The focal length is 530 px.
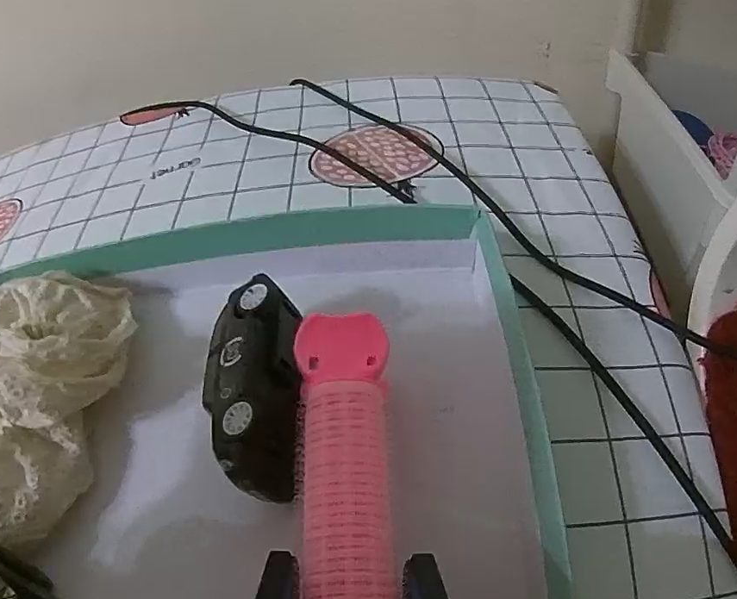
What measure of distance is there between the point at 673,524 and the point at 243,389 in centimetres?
13.3

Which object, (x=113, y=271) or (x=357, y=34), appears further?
(x=357, y=34)

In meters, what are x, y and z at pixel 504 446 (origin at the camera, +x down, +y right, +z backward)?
(0.042, 0.041, -0.148)

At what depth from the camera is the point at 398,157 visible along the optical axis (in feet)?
0.825

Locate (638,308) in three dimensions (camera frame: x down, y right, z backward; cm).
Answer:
(-0.1, 10.0, -17.9)

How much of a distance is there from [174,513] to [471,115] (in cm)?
24.5

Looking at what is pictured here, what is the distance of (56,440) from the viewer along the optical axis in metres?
0.151

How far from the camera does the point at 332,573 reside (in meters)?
0.106

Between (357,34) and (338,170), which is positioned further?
(357,34)

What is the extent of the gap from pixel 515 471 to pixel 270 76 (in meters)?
0.342

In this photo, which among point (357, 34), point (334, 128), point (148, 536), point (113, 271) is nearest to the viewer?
point (148, 536)

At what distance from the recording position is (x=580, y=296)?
0.616ft

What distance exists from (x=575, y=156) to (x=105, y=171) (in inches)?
10.13

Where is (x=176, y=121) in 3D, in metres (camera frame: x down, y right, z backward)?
(-0.116, -0.116, -0.305)

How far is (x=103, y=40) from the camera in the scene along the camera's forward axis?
0.340m

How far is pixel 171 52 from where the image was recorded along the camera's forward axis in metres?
0.356

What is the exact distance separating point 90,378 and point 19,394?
0.088 ft

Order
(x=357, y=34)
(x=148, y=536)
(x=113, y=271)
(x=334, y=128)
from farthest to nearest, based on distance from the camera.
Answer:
1. (x=357, y=34)
2. (x=334, y=128)
3. (x=113, y=271)
4. (x=148, y=536)

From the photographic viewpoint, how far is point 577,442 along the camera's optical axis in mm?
150

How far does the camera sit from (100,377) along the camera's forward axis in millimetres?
164

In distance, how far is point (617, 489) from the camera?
138mm

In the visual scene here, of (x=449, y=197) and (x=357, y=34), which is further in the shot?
(x=357, y=34)

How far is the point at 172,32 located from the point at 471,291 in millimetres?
315
